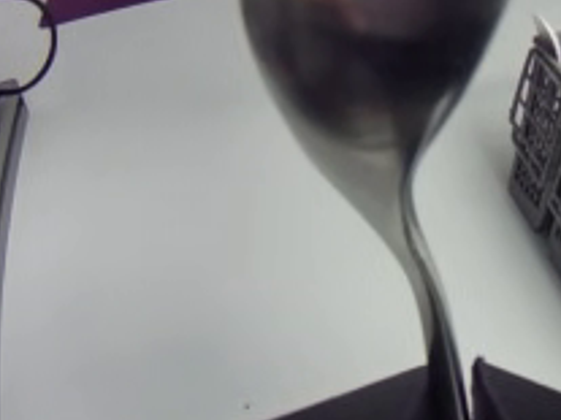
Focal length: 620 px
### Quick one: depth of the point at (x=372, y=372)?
31.9 cm

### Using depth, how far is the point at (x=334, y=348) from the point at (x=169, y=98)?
27.3 cm

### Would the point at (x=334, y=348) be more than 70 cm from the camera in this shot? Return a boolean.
false

